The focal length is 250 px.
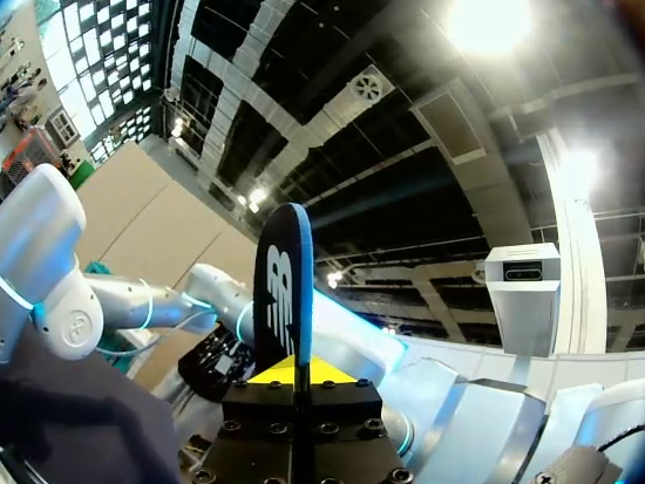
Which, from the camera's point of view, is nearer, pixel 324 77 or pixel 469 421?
pixel 469 421

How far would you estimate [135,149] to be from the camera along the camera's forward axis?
191.5 centimetres

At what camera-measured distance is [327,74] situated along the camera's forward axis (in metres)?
4.120

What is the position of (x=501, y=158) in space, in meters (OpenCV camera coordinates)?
(3.145, -1.516, 3.342)

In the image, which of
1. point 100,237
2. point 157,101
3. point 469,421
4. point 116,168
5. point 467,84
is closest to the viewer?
point 469,421

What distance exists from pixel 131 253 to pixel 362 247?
19.452ft

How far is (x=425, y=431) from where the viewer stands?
0.351 meters

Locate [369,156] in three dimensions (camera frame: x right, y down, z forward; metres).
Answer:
(1.035, -1.850, 5.071)

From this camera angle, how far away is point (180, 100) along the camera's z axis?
6.070 meters

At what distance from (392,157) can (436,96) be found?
170.4 cm

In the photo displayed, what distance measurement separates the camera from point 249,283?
2.078 metres

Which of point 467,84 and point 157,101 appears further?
point 157,101

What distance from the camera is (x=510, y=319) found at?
0.423m

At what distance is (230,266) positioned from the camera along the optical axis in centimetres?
206.2

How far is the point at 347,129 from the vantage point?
16.105 feet

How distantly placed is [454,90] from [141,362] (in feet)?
16.597

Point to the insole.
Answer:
[285, 284]

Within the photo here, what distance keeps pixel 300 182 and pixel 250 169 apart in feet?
5.793
